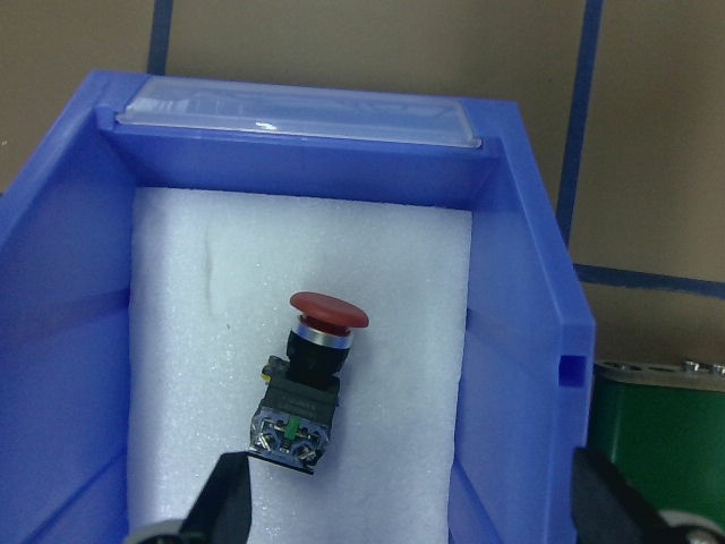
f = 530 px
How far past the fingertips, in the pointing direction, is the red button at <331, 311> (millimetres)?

79 mm

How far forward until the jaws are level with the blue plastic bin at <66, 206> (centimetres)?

5.3 cm

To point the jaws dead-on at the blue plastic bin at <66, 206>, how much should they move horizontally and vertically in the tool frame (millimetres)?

130 mm left; 78 mm up

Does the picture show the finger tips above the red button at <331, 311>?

No

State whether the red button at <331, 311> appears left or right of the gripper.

Left

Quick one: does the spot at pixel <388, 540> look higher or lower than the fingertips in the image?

Lower

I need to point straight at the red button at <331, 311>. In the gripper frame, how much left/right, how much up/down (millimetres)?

28 mm left; 32 mm up

